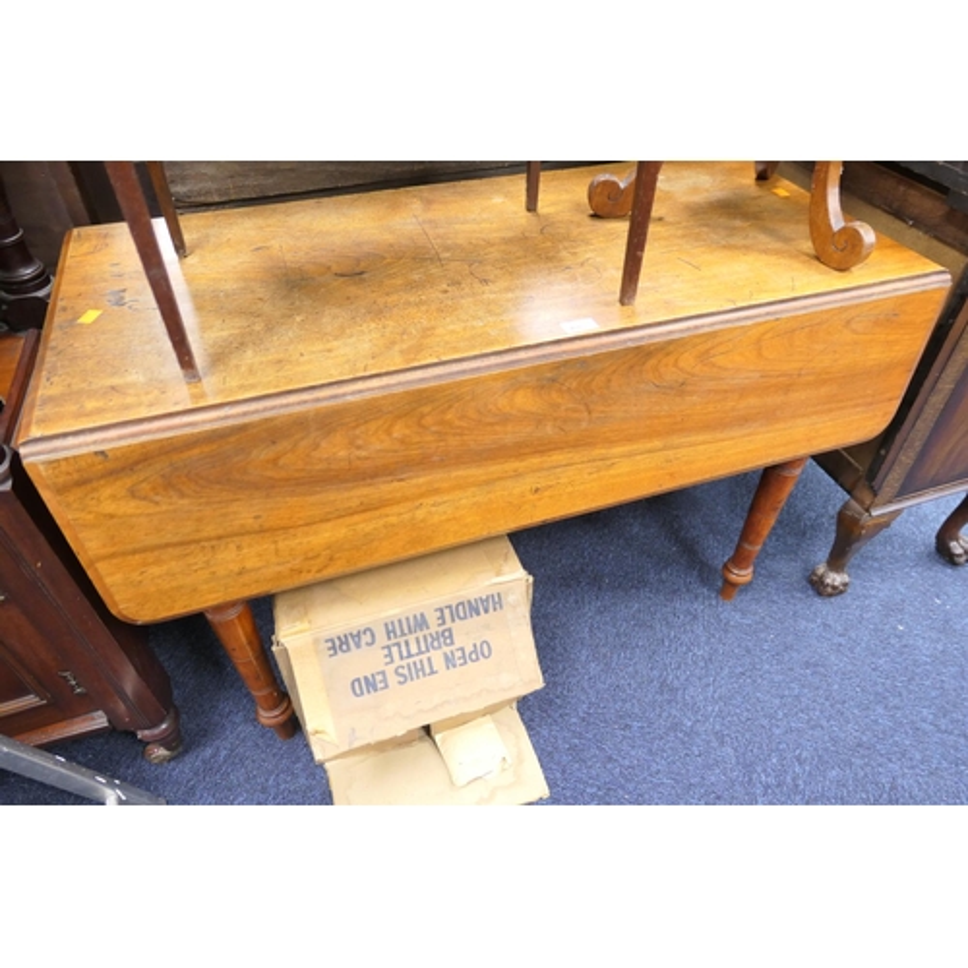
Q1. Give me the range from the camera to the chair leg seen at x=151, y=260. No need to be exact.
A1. 36 inches

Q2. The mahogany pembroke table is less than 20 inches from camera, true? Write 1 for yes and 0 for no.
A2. 0

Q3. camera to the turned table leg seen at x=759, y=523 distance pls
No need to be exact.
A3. 58 inches

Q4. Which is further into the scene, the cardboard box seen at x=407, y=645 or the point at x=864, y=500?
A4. The point at x=864, y=500

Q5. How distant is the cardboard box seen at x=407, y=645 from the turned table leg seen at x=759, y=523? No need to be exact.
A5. 23 inches

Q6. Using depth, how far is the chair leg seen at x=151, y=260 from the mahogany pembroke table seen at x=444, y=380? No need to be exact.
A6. 12 inches

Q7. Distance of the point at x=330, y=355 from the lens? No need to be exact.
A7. 40 inches

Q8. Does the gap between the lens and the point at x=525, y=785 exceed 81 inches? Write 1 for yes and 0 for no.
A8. 0

